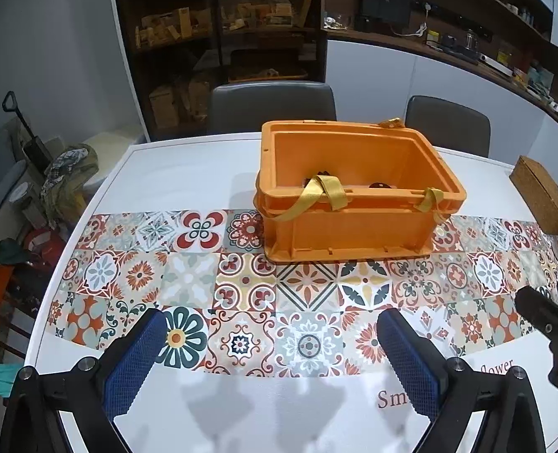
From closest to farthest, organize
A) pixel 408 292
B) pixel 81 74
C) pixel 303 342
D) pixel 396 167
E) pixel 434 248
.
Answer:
pixel 303 342
pixel 408 292
pixel 434 248
pixel 396 167
pixel 81 74

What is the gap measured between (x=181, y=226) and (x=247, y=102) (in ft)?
1.426

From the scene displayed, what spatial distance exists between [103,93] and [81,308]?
4.897 feet

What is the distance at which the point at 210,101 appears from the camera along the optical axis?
0.670 metres

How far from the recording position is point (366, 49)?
78.7 cm

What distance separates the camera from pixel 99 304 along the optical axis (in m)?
0.338

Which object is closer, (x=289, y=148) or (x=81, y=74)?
(x=289, y=148)

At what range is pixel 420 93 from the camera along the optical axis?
91.0 centimetres

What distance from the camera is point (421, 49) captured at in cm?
77.1

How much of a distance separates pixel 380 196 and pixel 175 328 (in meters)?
0.326

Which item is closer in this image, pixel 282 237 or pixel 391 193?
pixel 391 193

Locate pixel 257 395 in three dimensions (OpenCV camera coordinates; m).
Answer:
(-0.026, 0.209, 0.267)

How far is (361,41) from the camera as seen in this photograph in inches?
30.13

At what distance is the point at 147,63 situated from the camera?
935mm

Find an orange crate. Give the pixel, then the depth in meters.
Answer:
(358, 226), 0.346 meters

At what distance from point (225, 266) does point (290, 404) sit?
0.750ft

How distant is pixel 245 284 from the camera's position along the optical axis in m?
0.373

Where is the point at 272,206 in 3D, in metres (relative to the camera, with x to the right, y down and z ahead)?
(-0.008, -0.023, 0.304)
